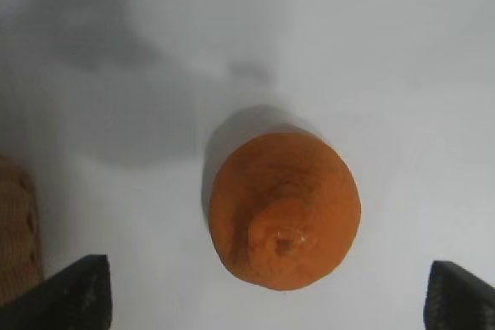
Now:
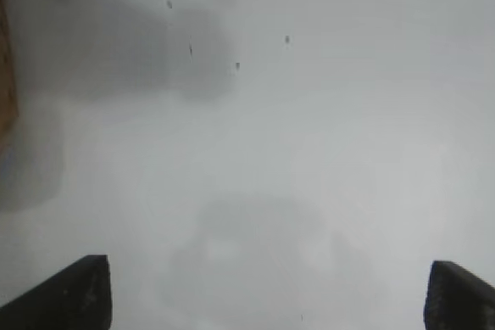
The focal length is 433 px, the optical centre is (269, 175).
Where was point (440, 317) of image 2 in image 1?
on the gripper
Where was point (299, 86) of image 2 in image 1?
out of view
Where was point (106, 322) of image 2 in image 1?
on the gripper
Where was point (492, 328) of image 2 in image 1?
on the gripper
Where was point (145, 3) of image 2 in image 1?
out of view
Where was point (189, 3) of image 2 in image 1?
out of view
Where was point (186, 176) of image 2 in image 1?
out of view
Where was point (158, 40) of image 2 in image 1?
out of view
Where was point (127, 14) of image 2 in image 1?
out of view
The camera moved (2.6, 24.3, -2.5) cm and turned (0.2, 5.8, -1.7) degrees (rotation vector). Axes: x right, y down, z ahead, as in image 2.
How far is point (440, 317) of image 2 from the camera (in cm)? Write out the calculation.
Same point in image 1: it moves with the camera, so can't triangulate
Estimated depth ≈ 11.4 cm
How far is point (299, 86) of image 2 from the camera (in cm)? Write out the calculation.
Same point in image 1: out of view, so can't triangulate
Estimated depth ≈ 26.7 cm
